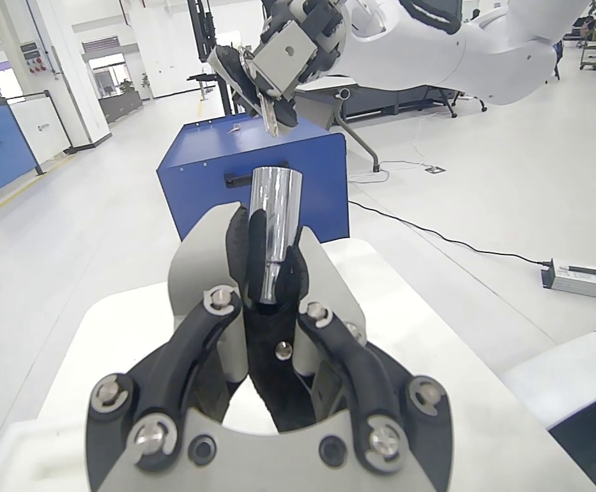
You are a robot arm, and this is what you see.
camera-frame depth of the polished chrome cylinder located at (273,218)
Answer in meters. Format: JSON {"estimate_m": 0.12}
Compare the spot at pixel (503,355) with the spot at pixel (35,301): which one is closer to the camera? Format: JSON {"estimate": "spot at pixel (503,355)"}
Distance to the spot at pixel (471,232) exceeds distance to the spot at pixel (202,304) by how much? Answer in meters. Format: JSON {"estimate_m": 1.69}
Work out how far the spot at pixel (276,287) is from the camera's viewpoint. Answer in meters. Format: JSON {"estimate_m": 0.11}
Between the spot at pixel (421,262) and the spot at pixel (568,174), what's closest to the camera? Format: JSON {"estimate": "spot at pixel (421,262)"}
